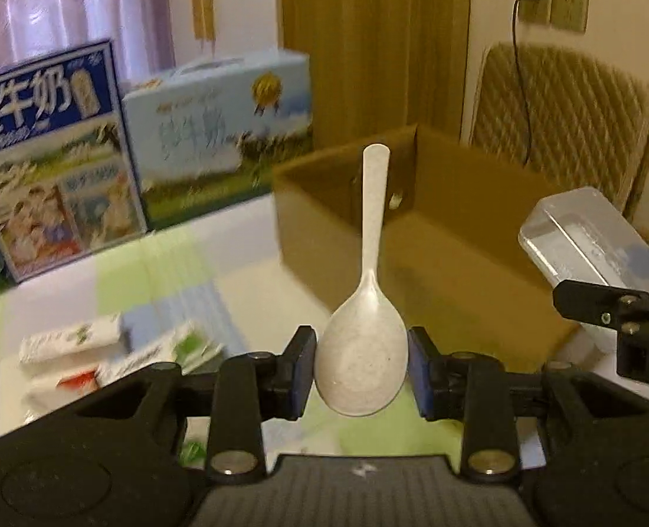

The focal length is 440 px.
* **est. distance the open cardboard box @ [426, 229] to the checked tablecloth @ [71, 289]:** 466 millimetres
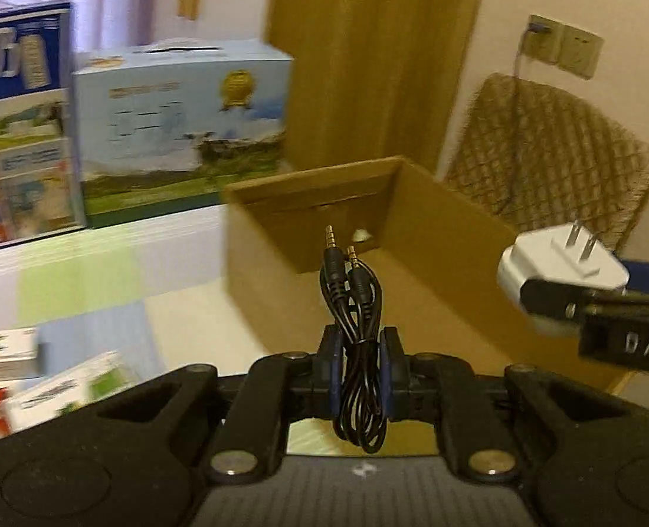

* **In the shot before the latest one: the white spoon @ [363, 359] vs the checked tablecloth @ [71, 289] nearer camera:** the white spoon
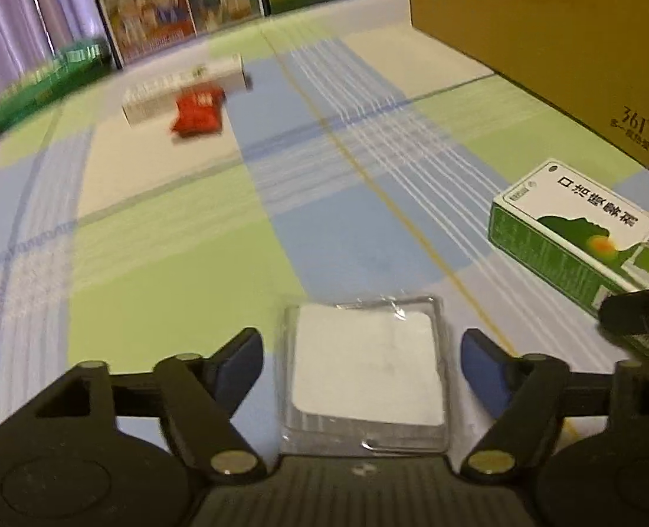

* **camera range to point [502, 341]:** 187 millimetres
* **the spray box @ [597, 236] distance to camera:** 177 millimetres
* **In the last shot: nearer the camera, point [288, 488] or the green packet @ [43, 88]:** point [288, 488]
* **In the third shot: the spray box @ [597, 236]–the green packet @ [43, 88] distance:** 606 millimetres
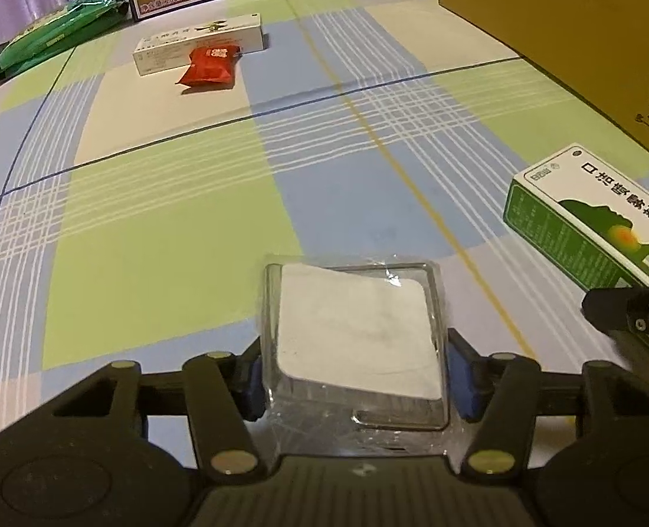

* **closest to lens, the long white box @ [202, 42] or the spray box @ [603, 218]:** the spray box
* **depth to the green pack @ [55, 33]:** 424 millimetres
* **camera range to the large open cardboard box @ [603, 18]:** 220 millimetres
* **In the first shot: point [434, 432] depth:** 331 millimetres
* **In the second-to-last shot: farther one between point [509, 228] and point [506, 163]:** point [506, 163]
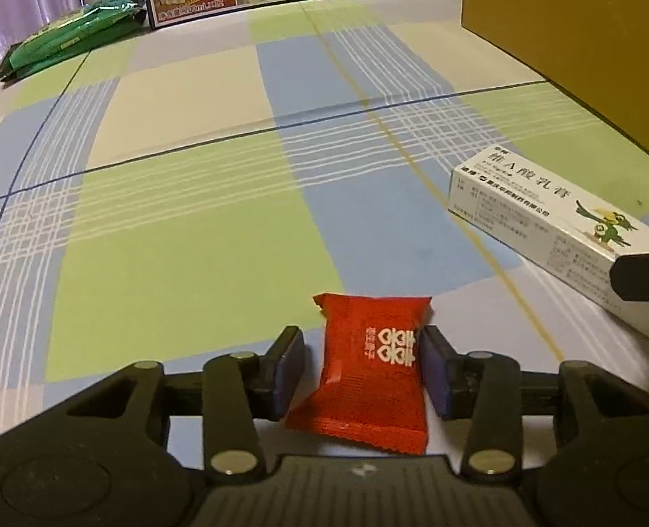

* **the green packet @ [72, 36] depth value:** 429 millimetres
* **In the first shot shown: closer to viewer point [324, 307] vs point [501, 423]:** point [501, 423]
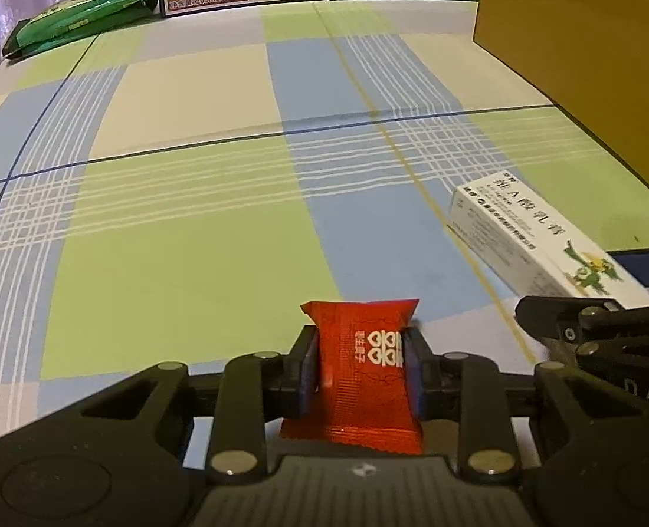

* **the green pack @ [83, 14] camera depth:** 416 millimetres
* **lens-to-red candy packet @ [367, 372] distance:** 132 millimetres
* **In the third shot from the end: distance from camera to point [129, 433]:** 67 millimetres
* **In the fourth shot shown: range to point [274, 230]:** 225 millimetres
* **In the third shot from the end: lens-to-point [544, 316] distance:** 174 millimetres
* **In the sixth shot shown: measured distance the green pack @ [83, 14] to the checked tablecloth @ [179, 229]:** 401 millimetres
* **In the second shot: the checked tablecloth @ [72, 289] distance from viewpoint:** 411 millimetres
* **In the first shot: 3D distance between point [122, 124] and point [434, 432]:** 486 millimetres
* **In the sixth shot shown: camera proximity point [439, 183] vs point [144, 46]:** point [439, 183]
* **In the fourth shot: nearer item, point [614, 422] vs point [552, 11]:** point [614, 422]
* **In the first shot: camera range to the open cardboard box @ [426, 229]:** 564 millimetres
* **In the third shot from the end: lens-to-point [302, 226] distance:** 226 millimetres
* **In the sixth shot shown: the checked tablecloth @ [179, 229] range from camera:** 229 millimetres
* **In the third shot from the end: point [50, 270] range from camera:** 222 millimetres
